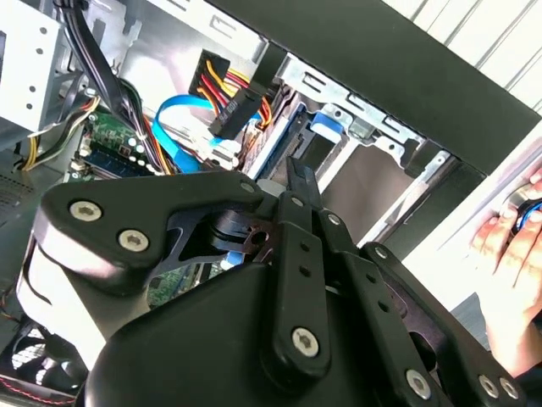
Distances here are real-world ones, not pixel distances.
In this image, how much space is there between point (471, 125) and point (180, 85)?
25.8cm

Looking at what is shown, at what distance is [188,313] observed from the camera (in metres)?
0.07

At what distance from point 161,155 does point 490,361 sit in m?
0.26

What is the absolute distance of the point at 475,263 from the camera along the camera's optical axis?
410 mm

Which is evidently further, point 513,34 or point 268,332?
point 513,34

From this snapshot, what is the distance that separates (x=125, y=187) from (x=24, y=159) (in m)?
0.35

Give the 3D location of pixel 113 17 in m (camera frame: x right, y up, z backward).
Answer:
(-0.114, 0.134, -0.242)

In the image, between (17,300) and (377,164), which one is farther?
(17,300)

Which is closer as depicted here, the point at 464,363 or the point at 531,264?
the point at 464,363

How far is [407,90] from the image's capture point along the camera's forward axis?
0.501ft

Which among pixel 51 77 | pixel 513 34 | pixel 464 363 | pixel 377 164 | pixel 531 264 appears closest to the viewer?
pixel 464 363

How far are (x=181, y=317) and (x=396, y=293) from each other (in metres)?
0.08

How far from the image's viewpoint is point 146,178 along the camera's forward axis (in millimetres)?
95

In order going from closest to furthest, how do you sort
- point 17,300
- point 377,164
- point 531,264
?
point 377,164 < point 531,264 < point 17,300

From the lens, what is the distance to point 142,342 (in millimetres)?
59

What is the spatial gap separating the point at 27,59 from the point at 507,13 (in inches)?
14.29

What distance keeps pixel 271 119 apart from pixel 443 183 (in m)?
0.12

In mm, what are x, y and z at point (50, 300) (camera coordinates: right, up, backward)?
(-51, -23, -76)

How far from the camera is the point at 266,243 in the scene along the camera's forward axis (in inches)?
4.22

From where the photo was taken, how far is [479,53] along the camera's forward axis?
30.7 centimetres

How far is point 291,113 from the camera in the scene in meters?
0.19

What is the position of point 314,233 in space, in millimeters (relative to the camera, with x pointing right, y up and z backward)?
(17, -12, -128)

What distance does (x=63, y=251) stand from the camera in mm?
69
